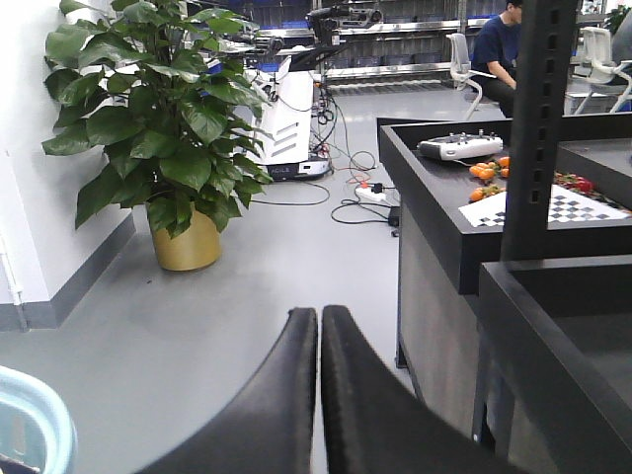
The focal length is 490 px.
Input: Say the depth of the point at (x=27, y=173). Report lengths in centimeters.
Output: 170.5 cm
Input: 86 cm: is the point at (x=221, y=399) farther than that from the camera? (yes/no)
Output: yes
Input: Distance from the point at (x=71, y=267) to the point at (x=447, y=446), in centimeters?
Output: 216.0 cm
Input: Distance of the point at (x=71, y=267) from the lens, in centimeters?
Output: 196.9 cm
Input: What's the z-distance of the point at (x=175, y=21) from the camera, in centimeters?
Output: 178.8 cm
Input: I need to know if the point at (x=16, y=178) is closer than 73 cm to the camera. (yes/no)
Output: no
